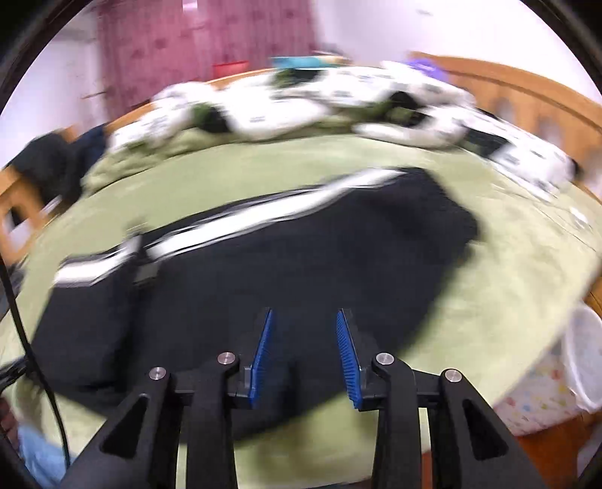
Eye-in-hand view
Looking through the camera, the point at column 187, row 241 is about 27.2 cm away.
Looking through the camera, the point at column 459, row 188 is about 33.8 cm away.
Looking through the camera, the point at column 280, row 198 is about 29.8 cm away.
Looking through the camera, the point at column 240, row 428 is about 12.4 cm away.
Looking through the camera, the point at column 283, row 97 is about 59.9 cm away.
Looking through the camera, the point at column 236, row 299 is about 20.3 cm away.
